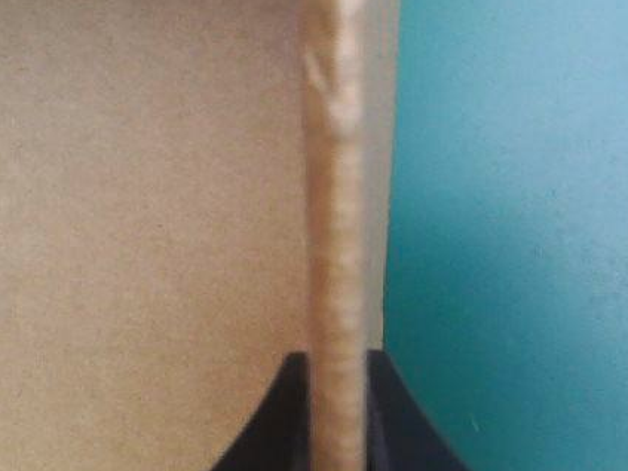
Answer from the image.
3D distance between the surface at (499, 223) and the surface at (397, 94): 3.1 inches
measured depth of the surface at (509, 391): 12.4 inches
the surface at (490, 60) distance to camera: 13.2 inches
